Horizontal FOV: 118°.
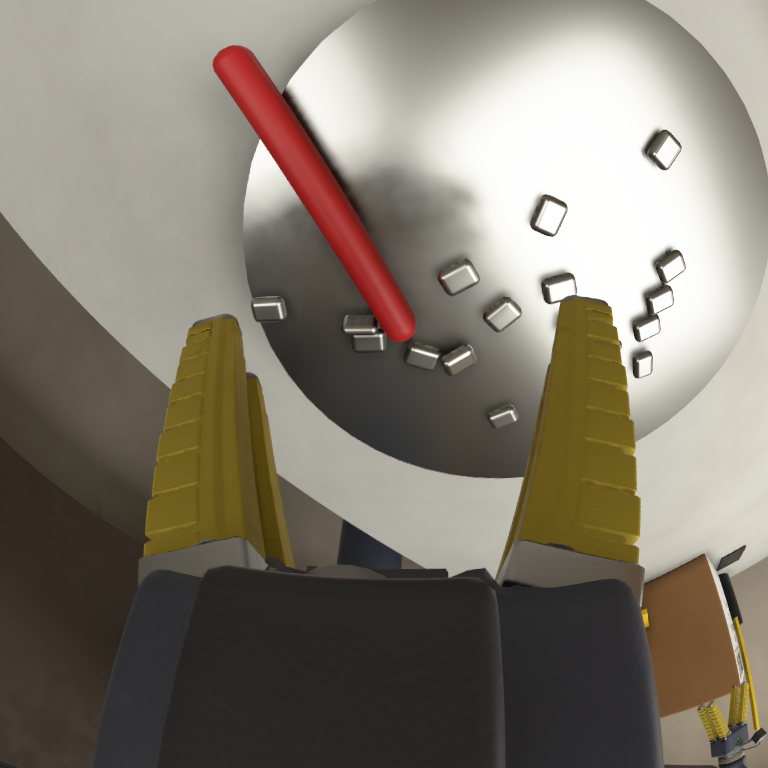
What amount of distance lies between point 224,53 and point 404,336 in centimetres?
20.7

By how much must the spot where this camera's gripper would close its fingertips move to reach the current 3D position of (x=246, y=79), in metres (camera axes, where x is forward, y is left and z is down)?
(-0.007, 0.077, -0.144)

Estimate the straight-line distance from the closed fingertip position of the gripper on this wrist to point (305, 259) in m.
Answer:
0.128

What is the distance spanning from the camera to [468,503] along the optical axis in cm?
52.4

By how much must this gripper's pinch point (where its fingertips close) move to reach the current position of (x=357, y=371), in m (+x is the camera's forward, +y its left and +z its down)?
(0.151, 0.027, 0.005)

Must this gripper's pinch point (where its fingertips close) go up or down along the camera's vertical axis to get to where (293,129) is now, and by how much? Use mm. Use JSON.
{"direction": "up", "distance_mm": 120}

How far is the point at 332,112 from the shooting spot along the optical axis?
173mm

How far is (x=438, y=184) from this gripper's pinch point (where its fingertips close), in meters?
0.121

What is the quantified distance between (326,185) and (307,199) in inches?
0.51

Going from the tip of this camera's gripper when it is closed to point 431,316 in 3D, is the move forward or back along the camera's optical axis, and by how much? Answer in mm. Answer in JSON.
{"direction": "forward", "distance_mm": 115}

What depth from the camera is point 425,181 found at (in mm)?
199

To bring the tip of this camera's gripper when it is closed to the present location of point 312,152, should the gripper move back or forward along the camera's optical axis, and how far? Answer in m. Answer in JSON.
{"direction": "forward", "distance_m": 0.027}

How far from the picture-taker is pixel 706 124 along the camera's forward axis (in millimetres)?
139

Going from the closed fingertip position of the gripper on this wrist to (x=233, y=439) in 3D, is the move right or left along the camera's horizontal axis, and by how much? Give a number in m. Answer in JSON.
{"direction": "left", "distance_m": 0.042}

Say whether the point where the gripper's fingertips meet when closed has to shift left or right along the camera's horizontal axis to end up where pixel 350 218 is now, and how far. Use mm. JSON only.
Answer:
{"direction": "left", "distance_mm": 24}

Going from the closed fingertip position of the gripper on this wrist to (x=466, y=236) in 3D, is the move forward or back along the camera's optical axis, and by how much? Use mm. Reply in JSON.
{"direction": "forward", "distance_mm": 74}

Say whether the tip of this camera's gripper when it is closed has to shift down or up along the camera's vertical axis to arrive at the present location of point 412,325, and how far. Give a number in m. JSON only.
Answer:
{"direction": "up", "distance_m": 0.023}

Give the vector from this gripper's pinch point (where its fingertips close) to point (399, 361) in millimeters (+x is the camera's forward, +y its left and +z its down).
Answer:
(142, -7, -3)

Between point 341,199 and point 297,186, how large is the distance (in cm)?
2.6

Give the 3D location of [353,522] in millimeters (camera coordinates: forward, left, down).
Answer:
(577, 50, 226)
